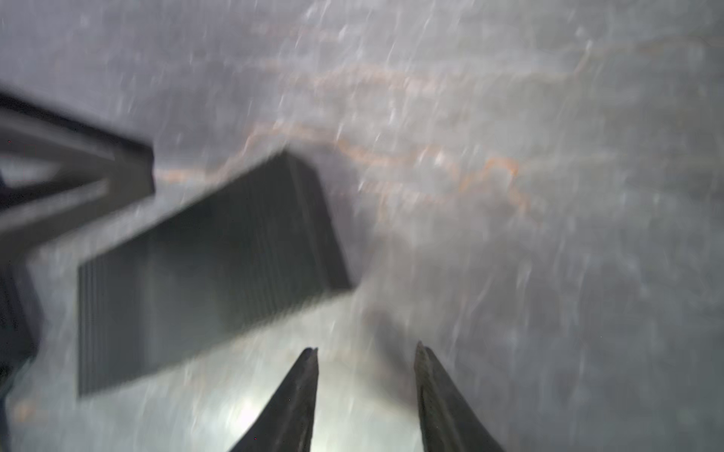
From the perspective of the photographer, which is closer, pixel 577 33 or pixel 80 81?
pixel 577 33

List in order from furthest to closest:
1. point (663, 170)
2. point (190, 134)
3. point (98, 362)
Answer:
point (190, 134), point (98, 362), point (663, 170)

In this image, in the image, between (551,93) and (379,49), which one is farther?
(379,49)

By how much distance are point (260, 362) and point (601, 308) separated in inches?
5.89

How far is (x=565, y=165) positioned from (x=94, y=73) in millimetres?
365

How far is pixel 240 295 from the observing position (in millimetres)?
108

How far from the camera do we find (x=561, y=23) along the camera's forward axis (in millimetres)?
119

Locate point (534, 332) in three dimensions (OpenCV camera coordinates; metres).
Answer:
(0.066, 0.042, 0.099)

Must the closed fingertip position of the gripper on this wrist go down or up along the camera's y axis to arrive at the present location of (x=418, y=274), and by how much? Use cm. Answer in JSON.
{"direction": "up", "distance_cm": 2.6}

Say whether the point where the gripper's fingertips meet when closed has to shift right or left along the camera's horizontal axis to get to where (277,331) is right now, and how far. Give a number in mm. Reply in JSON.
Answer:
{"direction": "left", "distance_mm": 44}

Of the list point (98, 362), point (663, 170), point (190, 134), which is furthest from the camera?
point (190, 134)

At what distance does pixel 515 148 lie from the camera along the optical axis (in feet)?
0.37

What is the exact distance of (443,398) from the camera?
6.5 cm

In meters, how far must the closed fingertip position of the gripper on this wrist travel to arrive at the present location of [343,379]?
0.03

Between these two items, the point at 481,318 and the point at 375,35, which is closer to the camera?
the point at 481,318

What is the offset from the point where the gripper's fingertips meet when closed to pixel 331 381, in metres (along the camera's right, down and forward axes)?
(-0.015, 0.020, 0.022)

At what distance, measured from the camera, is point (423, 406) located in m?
0.07

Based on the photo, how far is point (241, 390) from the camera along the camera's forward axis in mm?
128

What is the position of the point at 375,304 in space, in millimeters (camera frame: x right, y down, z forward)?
(5, 38, 118)

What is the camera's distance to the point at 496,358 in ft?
0.33

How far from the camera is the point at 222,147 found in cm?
16.6

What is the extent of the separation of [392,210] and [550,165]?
0.07 metres

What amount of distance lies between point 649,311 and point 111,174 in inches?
8.16

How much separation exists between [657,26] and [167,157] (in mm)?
275

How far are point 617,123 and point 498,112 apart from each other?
1.77 inches

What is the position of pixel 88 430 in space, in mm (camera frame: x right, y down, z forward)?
(-165, 119, 152)

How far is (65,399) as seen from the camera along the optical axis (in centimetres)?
16.2
